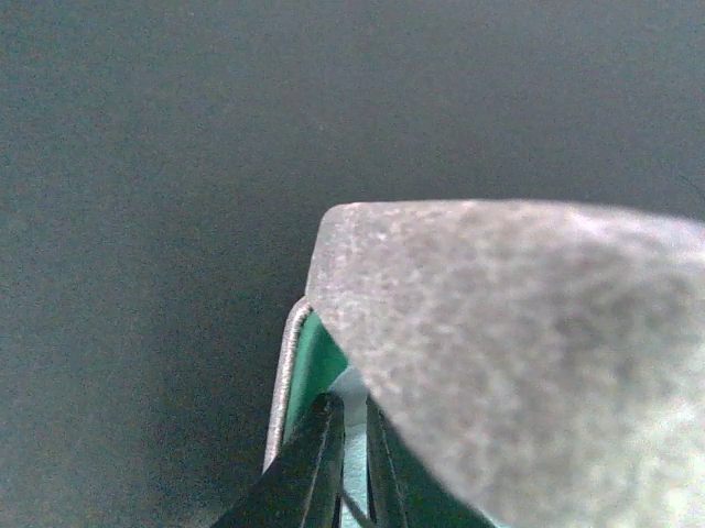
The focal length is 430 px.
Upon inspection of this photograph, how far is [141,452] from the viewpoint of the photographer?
9.0 centimetres

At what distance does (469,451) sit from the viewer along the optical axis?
75mm

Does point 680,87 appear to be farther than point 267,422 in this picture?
Yes

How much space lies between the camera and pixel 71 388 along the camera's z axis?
8.6 centimetres

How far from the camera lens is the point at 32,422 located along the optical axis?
85 mm

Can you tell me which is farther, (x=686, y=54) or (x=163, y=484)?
(x=686, y=54)

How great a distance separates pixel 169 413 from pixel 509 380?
69 millimetres

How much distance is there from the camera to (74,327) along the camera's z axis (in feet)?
0.285

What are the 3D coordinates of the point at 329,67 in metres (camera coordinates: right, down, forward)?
(-0.006, -0.047, 0.101)

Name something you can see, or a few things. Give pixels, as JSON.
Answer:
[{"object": "pale blue cloth", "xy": [355, 385]}]

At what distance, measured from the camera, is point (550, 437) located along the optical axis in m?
0.074

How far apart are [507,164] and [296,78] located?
0.058 metres

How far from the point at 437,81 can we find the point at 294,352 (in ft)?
0.246

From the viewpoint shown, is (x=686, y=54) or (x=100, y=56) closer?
(x=100, y=56)

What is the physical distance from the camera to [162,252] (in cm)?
9.1

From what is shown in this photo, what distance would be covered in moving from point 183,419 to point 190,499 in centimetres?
1.7

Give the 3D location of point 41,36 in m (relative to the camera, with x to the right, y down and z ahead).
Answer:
(-0.062, -0.046, 0.086)

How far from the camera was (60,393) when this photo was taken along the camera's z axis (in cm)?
8.6
